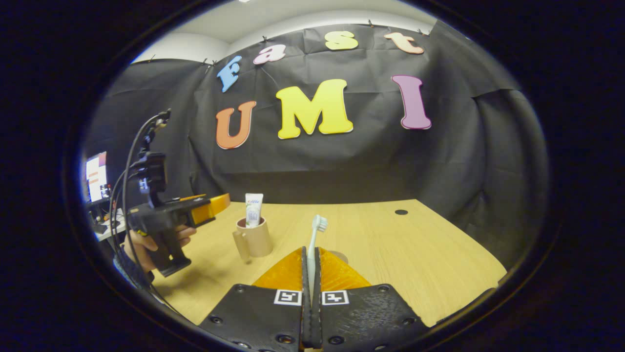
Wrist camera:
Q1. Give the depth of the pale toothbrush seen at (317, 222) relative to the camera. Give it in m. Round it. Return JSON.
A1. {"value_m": 0.18}

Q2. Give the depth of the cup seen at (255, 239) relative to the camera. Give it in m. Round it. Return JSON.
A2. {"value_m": 0.32}

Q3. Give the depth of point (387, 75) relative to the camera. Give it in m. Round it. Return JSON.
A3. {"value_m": 0.52}

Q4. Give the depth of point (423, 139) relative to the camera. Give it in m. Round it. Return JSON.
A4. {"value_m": 0.54}

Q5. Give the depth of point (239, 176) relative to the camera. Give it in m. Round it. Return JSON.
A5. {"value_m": 0.81}

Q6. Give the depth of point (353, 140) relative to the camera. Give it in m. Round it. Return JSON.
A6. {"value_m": 0.64}

